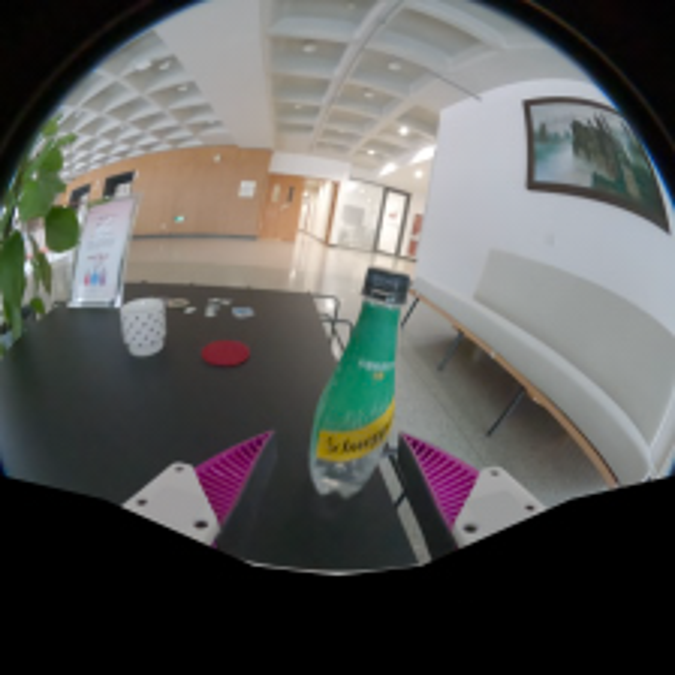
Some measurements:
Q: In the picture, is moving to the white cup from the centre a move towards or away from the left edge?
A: towards
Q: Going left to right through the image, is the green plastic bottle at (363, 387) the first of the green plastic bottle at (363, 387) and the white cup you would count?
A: no
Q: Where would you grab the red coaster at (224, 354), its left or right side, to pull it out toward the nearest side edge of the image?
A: left
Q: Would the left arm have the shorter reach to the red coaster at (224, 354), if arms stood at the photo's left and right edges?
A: yes
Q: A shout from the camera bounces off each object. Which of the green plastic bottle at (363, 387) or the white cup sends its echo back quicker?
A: the green plastic bottle
